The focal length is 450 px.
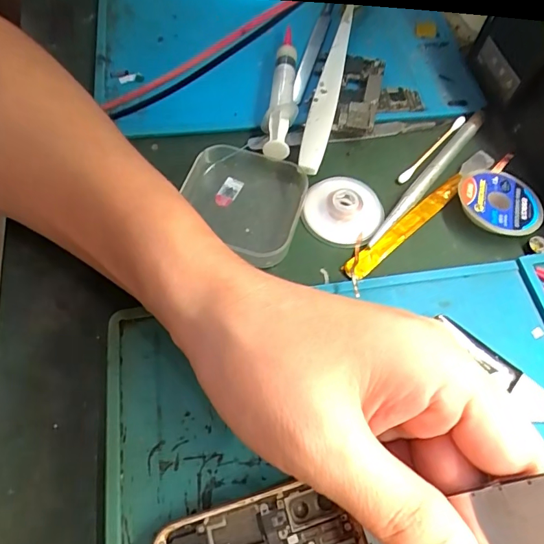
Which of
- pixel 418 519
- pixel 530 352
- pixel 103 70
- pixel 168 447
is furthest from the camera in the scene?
pixel 103 70

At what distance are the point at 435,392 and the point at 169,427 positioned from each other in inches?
4.37

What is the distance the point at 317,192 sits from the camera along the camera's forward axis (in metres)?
0.245

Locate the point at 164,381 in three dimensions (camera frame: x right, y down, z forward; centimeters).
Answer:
(-4.7, 4.8, 19.6)

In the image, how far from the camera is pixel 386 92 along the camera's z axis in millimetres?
278

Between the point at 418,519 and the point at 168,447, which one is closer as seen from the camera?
the point at 418,519

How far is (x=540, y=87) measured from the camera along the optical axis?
239 millimetres

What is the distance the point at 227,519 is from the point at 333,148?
19.3 cm

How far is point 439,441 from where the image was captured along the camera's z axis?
0.142m

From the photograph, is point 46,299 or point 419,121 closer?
point 46,299

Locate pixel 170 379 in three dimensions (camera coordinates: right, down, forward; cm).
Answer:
(-4.4, 4.7, 19.6)

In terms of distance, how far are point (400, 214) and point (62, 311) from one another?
0.179m

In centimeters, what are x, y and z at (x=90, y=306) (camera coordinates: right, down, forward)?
(-8.6, 1.6, 21.2)

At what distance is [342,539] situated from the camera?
167 millimetres

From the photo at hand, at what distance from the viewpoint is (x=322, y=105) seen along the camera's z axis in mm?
256

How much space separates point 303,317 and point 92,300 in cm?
12.2

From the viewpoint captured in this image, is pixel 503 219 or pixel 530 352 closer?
pixel 530 352

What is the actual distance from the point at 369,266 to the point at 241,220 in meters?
0.071

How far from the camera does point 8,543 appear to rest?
6.46 inches

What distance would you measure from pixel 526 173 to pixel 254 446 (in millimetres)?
217

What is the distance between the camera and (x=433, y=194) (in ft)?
0.822

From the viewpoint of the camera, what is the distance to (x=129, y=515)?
170 mm

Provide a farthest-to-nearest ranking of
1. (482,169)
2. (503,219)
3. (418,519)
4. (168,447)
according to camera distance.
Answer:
(482,169), (503,219), (168,447), (418,519)
